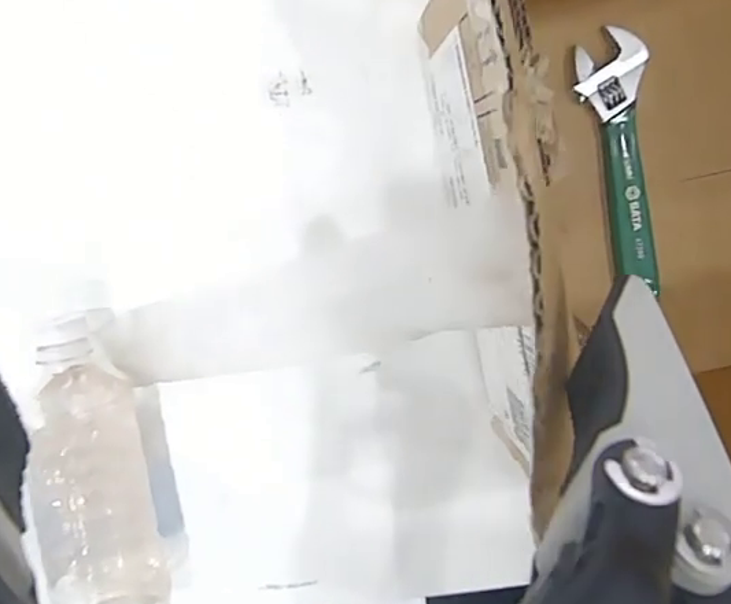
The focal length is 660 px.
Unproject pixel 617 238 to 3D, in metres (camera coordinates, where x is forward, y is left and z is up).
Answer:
(0.383, -0.140, 0.036)

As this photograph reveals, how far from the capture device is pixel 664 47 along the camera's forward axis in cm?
37.2

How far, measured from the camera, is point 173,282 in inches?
14.79

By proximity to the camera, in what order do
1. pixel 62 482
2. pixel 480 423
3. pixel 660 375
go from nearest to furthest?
1. pixel 660 375
2. pixel 62 482
3. pixel 480 423

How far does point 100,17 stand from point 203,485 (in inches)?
11.15

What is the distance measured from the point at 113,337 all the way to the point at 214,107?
14.8 centimetres

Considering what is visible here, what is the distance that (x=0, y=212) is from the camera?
36.1cm

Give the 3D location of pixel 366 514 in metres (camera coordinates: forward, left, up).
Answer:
(0.409, 0.000, -0.127)

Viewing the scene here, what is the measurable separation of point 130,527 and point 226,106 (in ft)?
0.81

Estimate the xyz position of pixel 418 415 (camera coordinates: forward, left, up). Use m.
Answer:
(0.399, -0.031, -0.066)

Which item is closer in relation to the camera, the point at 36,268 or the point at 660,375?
the point at 660,375

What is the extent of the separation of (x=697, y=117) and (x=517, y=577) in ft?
0.95

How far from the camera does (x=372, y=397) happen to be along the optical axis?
395 millimetres

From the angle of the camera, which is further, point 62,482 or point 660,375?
point 62,482

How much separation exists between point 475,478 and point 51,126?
32.5cm

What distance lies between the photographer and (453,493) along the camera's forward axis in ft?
1.34

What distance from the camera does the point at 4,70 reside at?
0.35 m

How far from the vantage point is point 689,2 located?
14.48 inches

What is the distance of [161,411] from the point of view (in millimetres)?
388

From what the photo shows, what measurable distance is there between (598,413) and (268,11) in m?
0.32

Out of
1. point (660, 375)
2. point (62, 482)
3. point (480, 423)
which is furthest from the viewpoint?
point (480, 423)

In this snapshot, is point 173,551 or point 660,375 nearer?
point 660,375

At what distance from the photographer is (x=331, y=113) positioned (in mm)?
366
